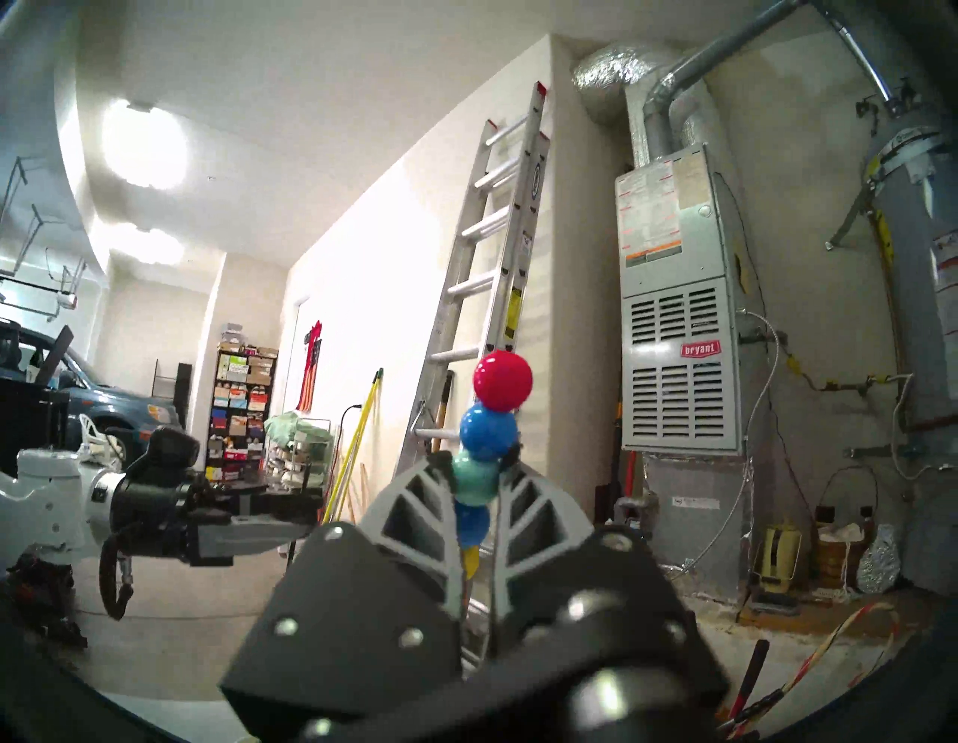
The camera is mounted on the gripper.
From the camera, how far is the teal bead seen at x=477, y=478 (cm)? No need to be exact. 10 cm.
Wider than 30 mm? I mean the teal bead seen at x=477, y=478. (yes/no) No.
